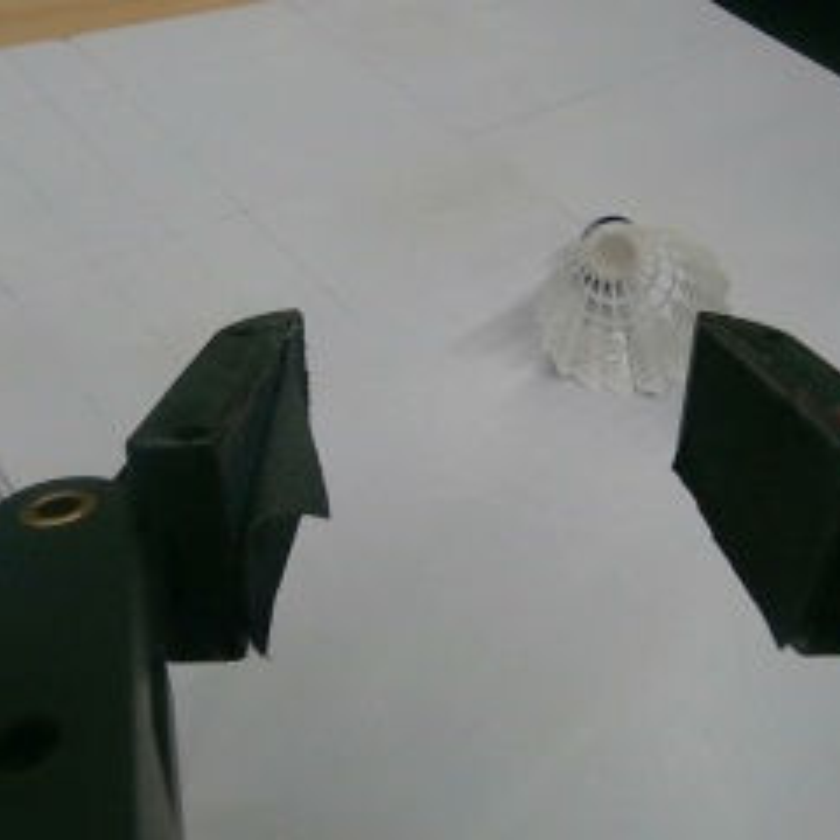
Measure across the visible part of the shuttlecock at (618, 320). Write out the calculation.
Real size ≈ 6.1 cm
Edges: (582, 384), (670, 232)
Size in pixels = √((670 - 582)² + (384 - 232)²) = 176 px
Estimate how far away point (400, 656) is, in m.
0.195
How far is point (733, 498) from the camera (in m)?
0.098
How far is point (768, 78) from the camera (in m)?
0.476
